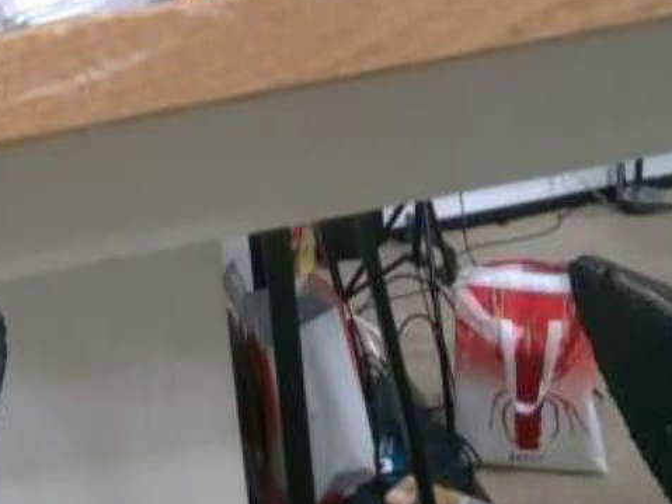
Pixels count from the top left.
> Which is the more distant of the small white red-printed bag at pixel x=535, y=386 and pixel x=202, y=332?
The small white red-printed bag at pixel x=535, y=386.
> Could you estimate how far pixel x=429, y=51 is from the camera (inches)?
Around 7.2 in.
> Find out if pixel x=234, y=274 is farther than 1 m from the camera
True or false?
True.
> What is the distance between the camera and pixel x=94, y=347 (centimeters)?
Around 84.9 cm.
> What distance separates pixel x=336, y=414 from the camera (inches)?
Around 46.1 in.
